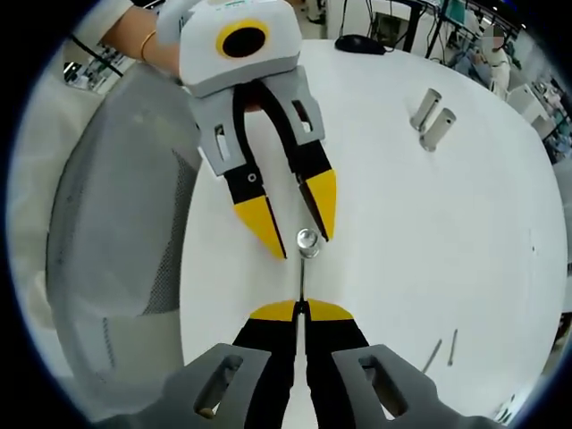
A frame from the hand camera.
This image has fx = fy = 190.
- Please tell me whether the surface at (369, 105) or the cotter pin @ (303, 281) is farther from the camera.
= surface at (369, 105)
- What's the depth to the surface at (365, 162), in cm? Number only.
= 19.4
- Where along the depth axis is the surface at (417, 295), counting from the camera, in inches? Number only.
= 5.9
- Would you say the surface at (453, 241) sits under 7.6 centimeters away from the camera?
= No
